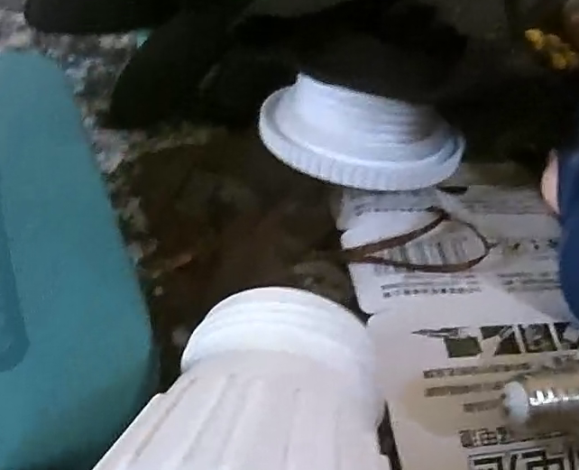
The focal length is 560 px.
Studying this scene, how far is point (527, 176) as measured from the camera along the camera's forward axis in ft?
0.590

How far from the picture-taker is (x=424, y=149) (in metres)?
0.157

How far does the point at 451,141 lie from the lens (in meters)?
0.163

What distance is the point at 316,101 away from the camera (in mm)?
154

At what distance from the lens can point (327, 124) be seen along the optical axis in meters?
0.153
